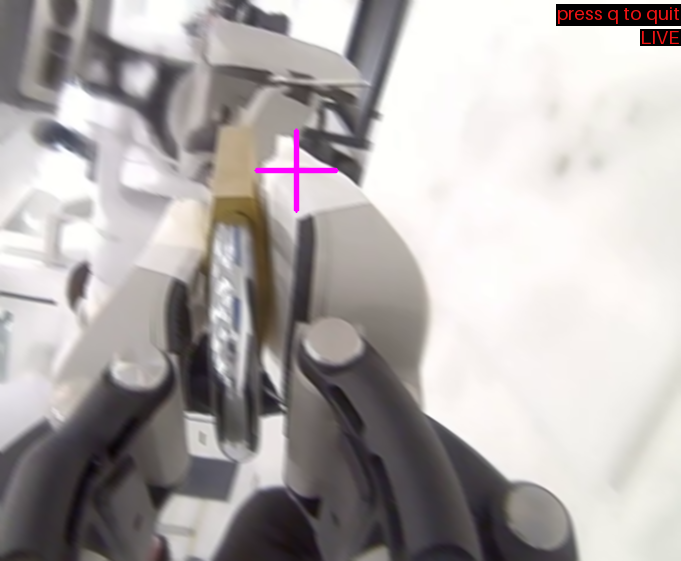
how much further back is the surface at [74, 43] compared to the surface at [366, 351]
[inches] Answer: 5.8
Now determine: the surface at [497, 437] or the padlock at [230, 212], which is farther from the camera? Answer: surface at [497, 437]
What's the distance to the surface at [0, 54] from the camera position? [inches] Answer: 8.6
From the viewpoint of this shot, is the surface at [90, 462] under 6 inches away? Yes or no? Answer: Yes
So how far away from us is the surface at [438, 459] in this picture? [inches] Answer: 3.1
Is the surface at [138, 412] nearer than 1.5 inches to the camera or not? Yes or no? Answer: No
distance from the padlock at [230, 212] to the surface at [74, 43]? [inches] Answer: 7.2
